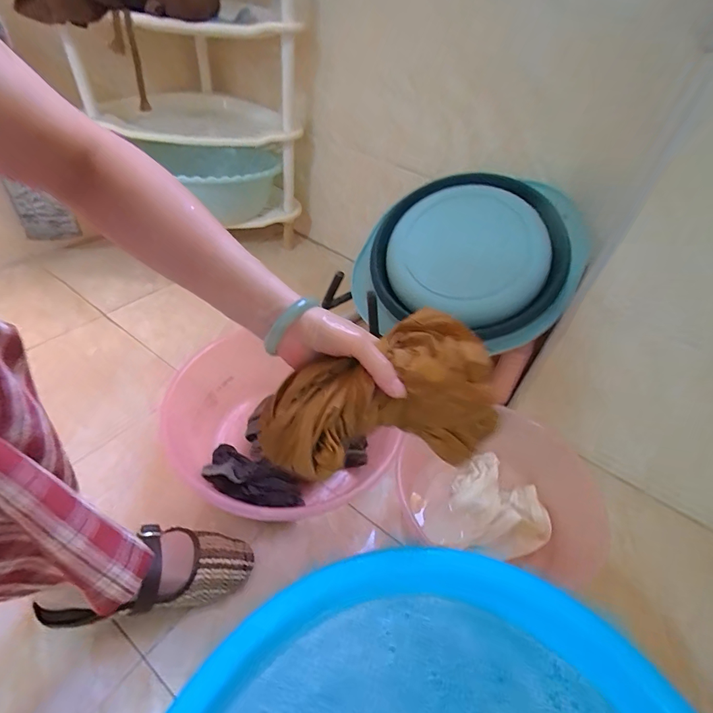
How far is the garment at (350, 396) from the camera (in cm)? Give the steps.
Edges: (257, 428), (496, 400)
Real span ≈ 22.5 cm
Apparent span = √((496 − 257)² + (428 − 400)²) = 241 px
Focal length ≈ 390 px
Depth = focal length × real span ÷ apparent span = 390 × 22.5 ÷ 241 = 36.4 cm
